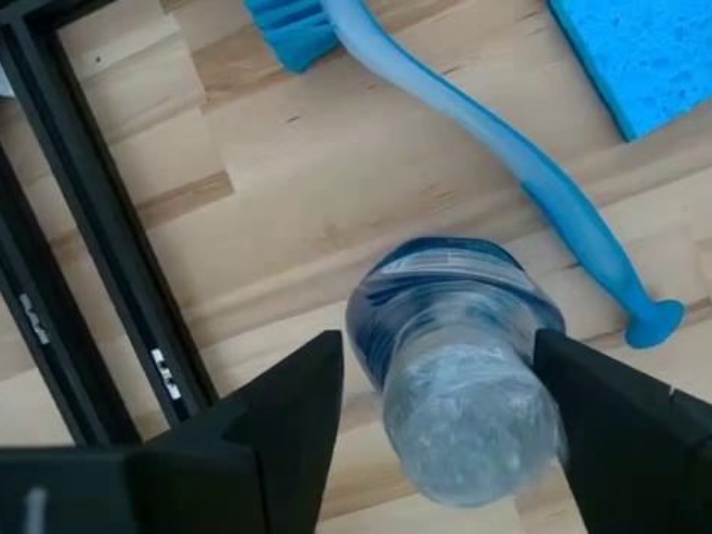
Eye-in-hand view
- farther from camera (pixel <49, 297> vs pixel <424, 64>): Pixel <49, 297>
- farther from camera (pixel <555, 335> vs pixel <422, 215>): Pixel <422, 215>
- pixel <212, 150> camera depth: 25 centimeters
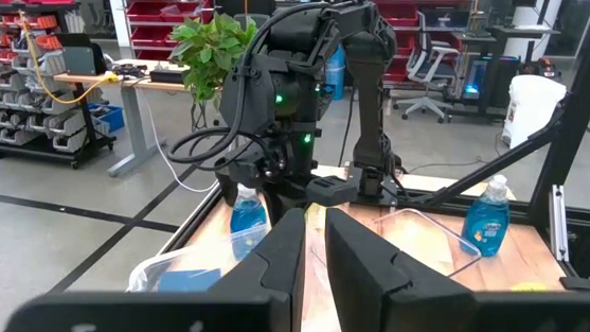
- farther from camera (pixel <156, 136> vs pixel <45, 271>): Pixel <156, 136>
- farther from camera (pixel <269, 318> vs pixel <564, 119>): Pixel <564, 119>
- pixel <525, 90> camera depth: 301 centimeters
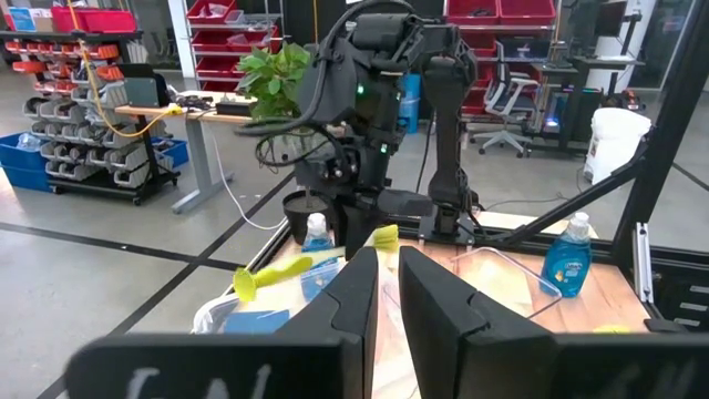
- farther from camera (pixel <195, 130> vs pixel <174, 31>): Pixel <174, 31>
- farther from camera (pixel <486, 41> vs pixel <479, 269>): Pixel <486, 41>
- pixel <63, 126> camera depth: 274 centimeters
